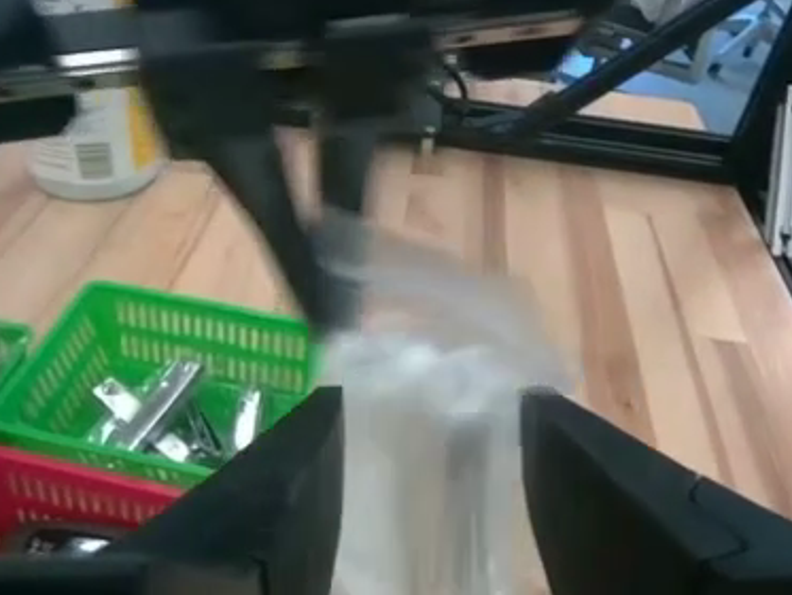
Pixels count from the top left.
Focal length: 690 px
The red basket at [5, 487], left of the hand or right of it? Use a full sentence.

In this image, the red basket at [5, 487] sits on the gripper's left.

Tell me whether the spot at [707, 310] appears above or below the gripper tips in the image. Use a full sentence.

The spot at [707, 310] appears above the gripper tips in the image.

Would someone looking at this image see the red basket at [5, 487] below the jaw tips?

Yes.

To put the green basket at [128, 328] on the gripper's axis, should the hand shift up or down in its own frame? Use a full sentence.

To aim directly at the green basket at [128, 328], the end effector must shift, in its own frame, down.

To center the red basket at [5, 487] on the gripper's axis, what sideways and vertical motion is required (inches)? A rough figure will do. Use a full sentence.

To center the red basket at [5, 487] on the tool axis, the gripper moves 7in to the left and 6in down.

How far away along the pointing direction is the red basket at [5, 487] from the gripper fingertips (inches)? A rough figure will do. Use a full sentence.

The fingertips would draw level with the red basket at [5, 487] after a forward move of 7in.

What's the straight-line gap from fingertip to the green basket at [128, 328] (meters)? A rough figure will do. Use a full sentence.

The distance from the fingertips to the green basket at [128, 328] is 0.35m.

